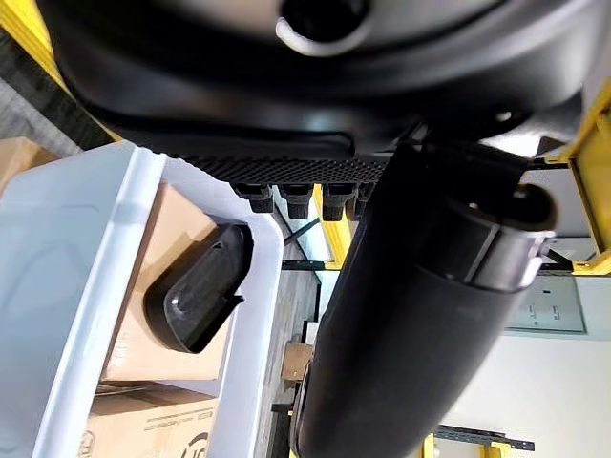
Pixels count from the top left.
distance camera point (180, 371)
45.9cm

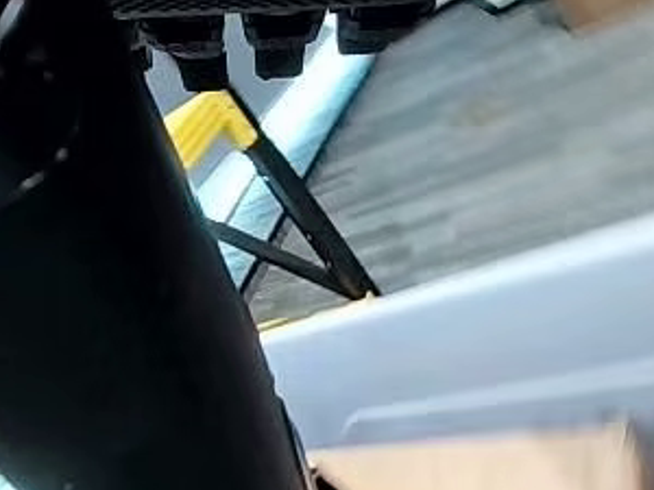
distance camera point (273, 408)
8.1cm

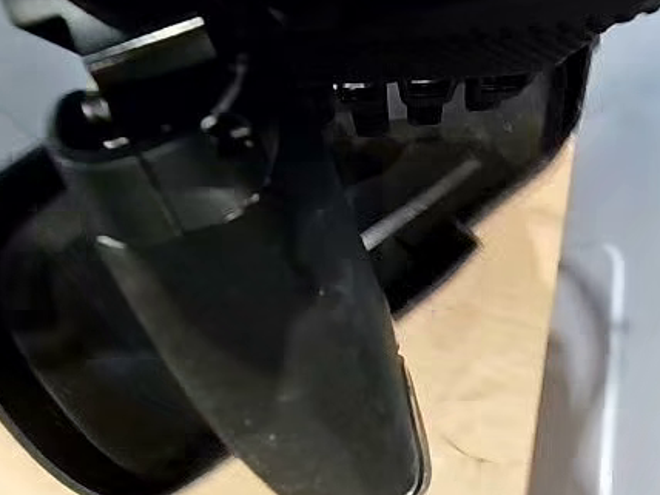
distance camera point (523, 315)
19.9cm

